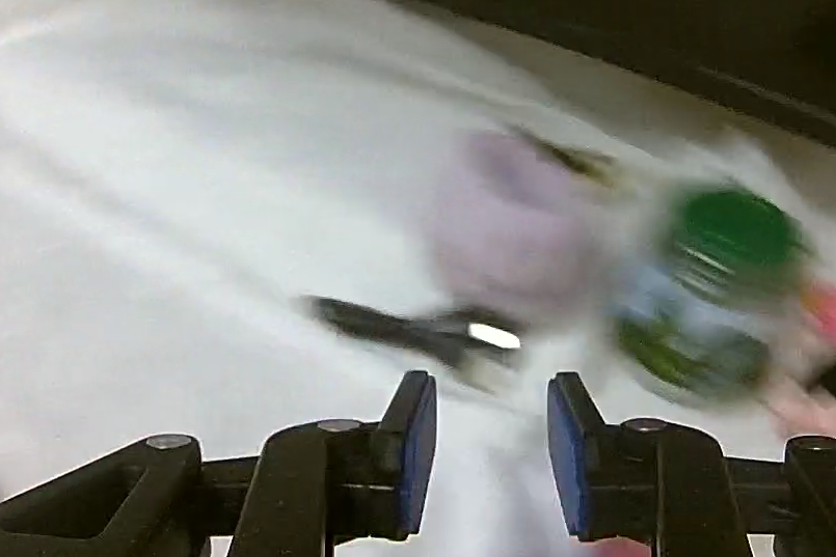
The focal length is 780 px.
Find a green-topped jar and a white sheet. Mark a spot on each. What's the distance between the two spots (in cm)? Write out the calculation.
Green-topped jar: at (702, 312), depth: about 31.7 cm
White sheet: at (56, 199), depth: about 38.3 cm
Difference in the image plane: about 33.1 cm
Depth difference = 38.3 - 31.7 = 6.6 cm
Straight-line distance = sqrt(difference in the image plane^2 + depth difference^2) = sqrt(33.1^2 + 6.6^2) = 33.8 cm
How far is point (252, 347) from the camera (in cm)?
32.7
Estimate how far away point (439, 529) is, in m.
0.263
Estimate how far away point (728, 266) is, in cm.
31.2
